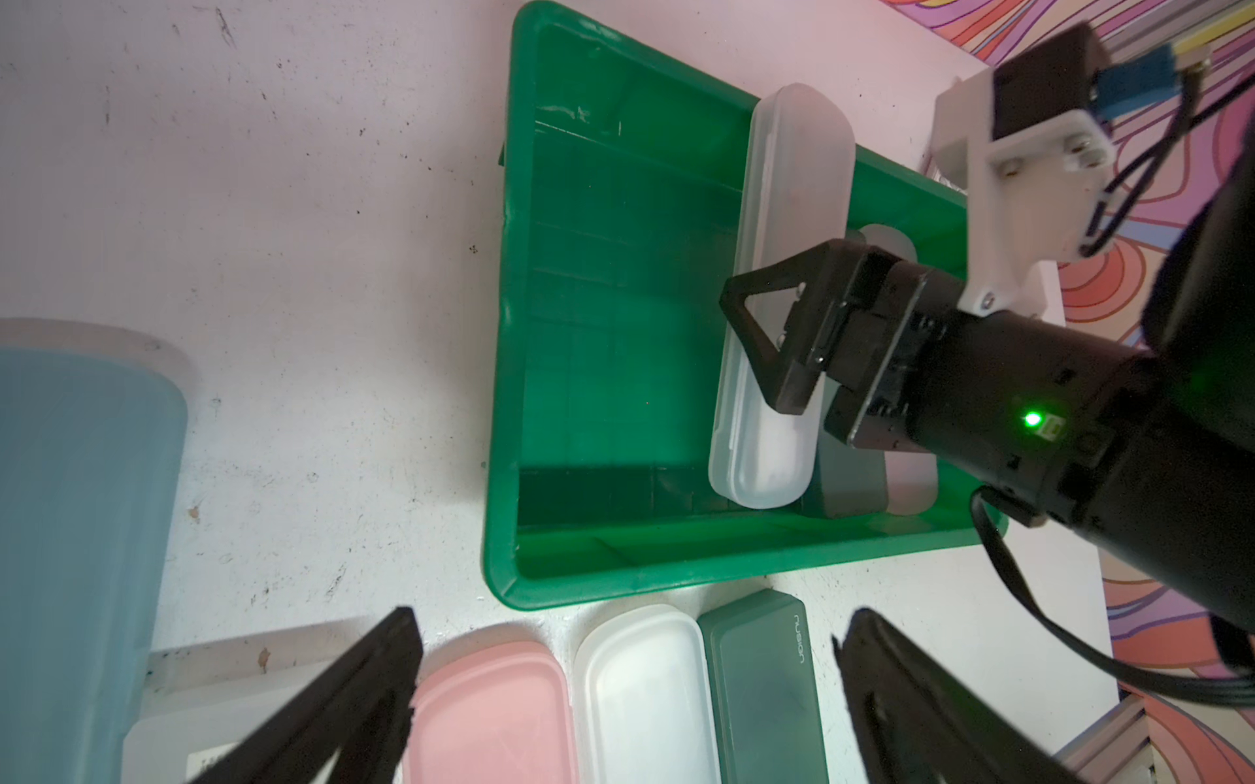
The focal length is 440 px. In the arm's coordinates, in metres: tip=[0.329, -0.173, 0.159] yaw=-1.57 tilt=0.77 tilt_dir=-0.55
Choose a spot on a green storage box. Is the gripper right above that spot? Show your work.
Green storage box: at (765, 698)
Where the gripper would land: (520, 550)
Gap right in the picture ≈ 0.156 m
Gap up in the picture ≈ -0.095 m
Picture right, in the arm's axes = (cos(yaw), sin(yaw)) = (cos(-1.57), sin(-1.57)) = (0.001, -1.000)
Picture up, in the arm's axes = (-sin(yaw), cos(yaw)) = (1.000, 0.001)
Move = gap right × picture right + gap up × picture up = 0.156 × (0.001, -1.000) + (-0.095) × (1.000, 0.001) = (-0.095, -0.156) m
Goal = tip + move = (0.329, -0.173) + (-0.095, -0.156) = (0.234, -0.329) m
Distance to move = √((-0.095)² + (-0.156)²) = 0.183 m
Lined up (within 0.02 m)? 0.183 ≥ 0.02, so no
